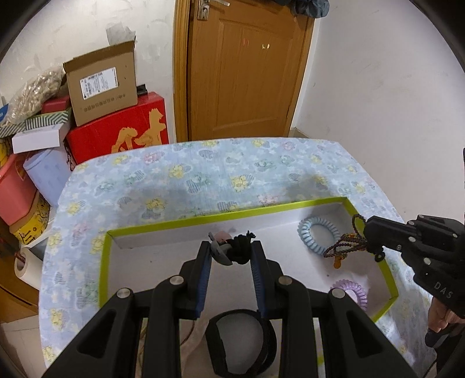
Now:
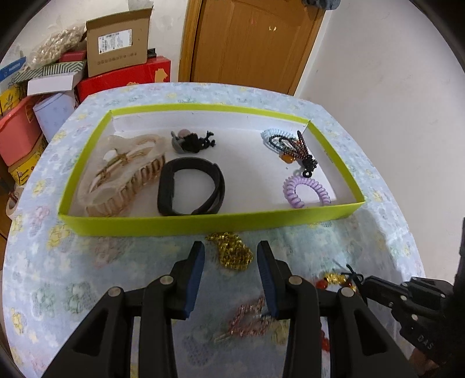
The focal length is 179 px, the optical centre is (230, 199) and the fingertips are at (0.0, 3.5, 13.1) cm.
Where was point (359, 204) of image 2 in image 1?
[393, 300]
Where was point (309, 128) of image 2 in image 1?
[345, 205]
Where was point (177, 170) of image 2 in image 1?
[218, 318]
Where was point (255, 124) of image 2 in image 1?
[289, 217]
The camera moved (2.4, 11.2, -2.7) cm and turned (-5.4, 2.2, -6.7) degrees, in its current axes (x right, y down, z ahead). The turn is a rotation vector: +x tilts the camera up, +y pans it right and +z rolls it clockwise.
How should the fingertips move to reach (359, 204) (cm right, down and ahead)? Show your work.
In image 1: (393, 300)
Lens distortion: too large to triangulate
Depth ≈ 15.0 cm
Right of the camera ≈ 13.4 cm
Down from the camera ≈ 0.5 cm
Offset = (right, down, depth) - fingertips = (13.4, 0.5, 15.0) - (0.0, 3.5, 13.1) = (13.4, -3.0, 1.9) cm
Between the fingers? no
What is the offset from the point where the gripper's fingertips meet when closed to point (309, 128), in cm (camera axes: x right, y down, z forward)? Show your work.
In image 1: (345, 205)
Lens distortion: too large to triangulate
Depth ≈ 23.2 cm
Right of the camera ≈ 11.8 cm
Down from the camera ≈ -10.5 cm
Offset = (right, down, depth) - fingertips = (11.8, -10.5, 23.2) - (0.0, 3.5, 13.1) = (11.8, -14.0, 10.1) cm
Between the fingers? no
